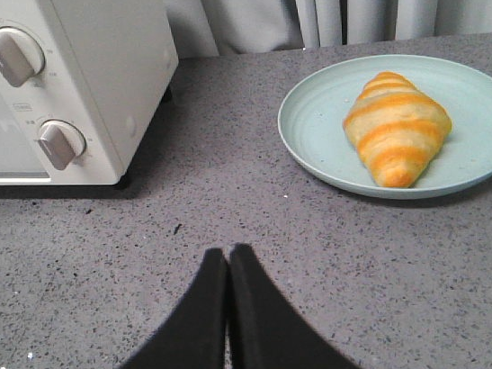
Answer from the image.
### The bread seen at (396, 126) or the plate seen at (478, 147) — which is the hand nearer to?
bread

